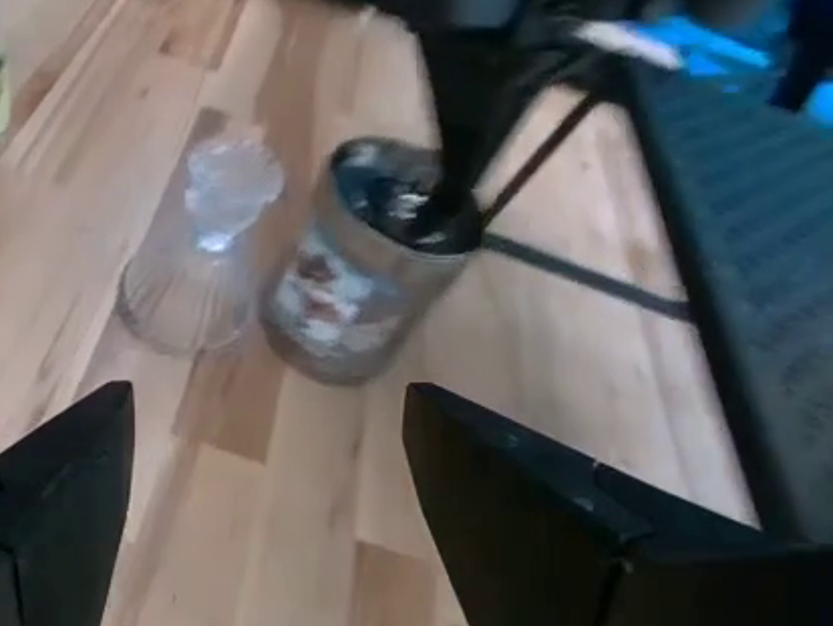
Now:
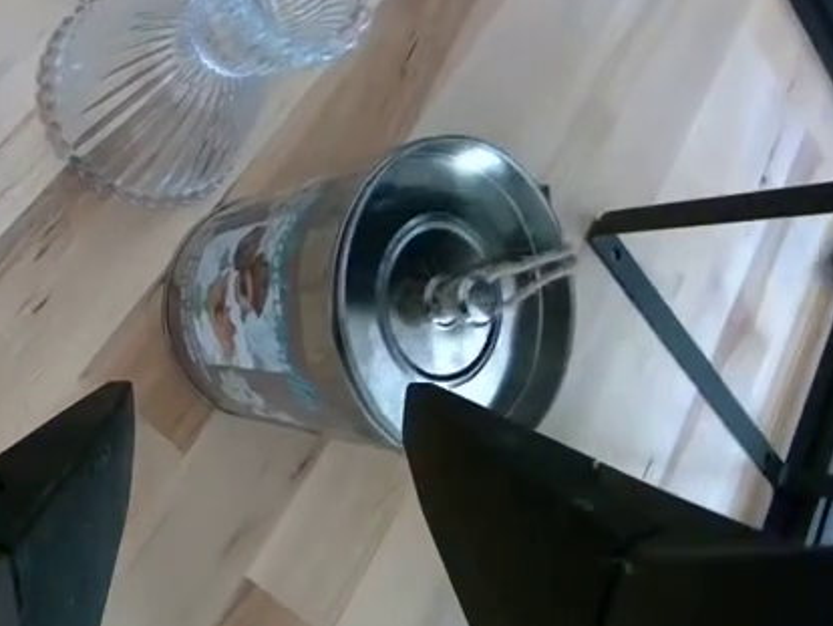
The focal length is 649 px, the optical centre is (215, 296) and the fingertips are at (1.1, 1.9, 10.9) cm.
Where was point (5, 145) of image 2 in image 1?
[66, 322]
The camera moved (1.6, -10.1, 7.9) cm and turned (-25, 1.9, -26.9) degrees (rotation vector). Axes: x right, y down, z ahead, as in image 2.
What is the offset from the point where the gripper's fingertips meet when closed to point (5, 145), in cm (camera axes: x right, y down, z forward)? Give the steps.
In image 1: (66, 322)
Lens distortion: small
Corrected for the turn = (66, 322) rotated by (25, -1.9, 26.9) degrees = (103, -54)
Disparity in y = -54 − 145 = -199 px
Pixels from centre = -54 − 296 = -350 px
Depth = (focal length × move down − pixels from centre × move ahead) ÷ disparity = (649 × (-10.1) − (-350) × 7.9) ÷ (-199) = (-6554.9 − (-2765)) ÷ (-199) = -3789.9 ÷ (-199) = 19.0 cm
Right of the camera = (x − centre x) × depth ÷ focal length = (5 − 215) × 19.0 ÷ 649 = -6.1 cm
Down from the camera = (y − centre y) × depth ÷ focal length = (145 − 296) × 19.0 ÷ 649 = -4.4 cm
Offset = (right, down, depth) − fingertips = (-6.1, -4.4, 19.0) − (1.1, 1.9, 10.9) = (-7.2, -6.3, 8.1) cm
Would the fingertips close on that exact spot? no
